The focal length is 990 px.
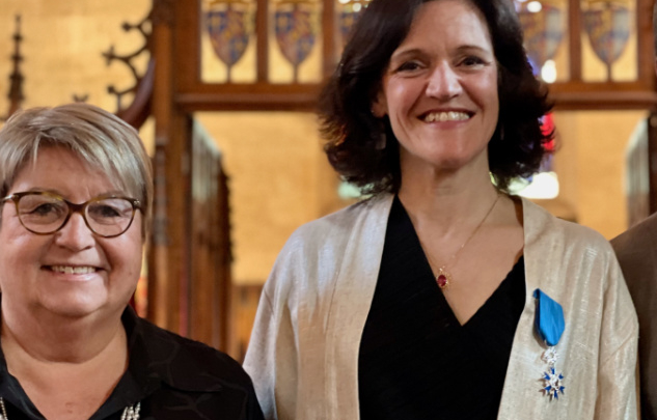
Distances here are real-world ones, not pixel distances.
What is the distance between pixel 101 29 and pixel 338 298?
8783 mm

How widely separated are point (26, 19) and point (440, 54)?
9.09 metres

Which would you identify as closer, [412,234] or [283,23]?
[412,234]

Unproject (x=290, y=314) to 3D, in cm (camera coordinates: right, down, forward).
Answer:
(-8, 22, 212)

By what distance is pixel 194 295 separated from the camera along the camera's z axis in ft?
15.2

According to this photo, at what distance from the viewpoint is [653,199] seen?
4.30 metres

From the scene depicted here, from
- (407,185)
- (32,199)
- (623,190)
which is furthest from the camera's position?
(623,190)

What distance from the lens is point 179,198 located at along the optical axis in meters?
4.40

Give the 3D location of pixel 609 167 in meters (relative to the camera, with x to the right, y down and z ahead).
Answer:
(2.97, -0.45, 10.37)

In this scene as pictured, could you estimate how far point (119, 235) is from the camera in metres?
1.86

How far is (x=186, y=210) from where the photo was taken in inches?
175

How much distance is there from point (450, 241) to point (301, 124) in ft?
29.3

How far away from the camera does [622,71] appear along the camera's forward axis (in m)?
9.19

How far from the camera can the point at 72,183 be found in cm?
182

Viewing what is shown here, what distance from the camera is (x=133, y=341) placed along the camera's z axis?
198cm

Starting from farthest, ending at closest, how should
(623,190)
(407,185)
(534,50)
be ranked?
1. (623,190)
2. (534,50)
3. (407,185)

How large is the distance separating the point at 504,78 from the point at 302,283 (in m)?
0.62

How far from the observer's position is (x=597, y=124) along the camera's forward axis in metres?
10.4

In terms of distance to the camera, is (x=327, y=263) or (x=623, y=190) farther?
(x=623, y=190)

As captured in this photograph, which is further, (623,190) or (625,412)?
(623,190)

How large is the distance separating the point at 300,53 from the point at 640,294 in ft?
8.24

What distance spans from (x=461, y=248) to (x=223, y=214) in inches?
133

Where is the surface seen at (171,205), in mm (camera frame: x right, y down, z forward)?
(-687, -18, 4380)
